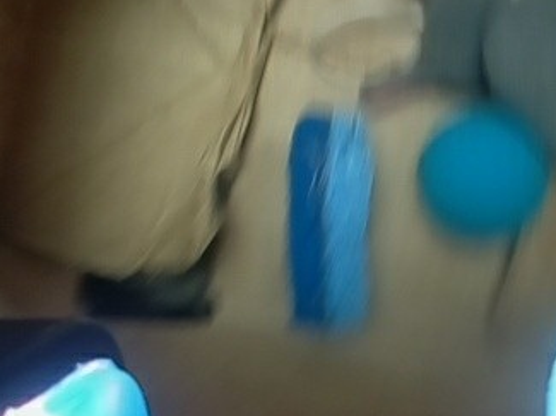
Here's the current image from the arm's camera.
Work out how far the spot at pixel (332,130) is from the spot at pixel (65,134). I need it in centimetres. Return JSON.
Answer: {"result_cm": 9.7}
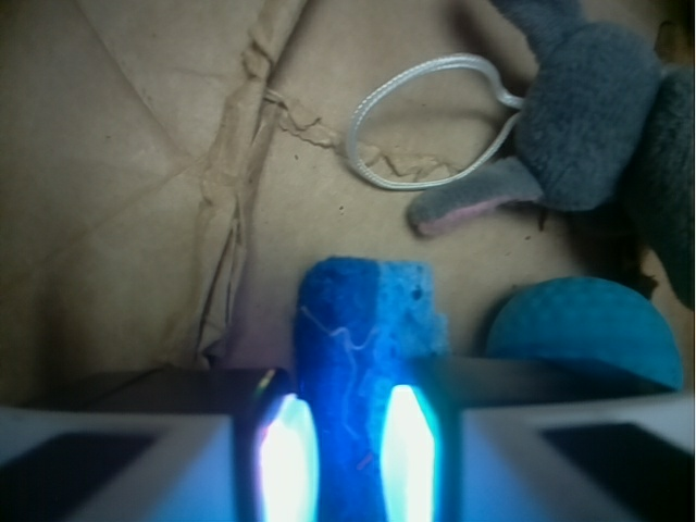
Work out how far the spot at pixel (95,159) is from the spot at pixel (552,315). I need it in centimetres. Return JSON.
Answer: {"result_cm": 9.3}
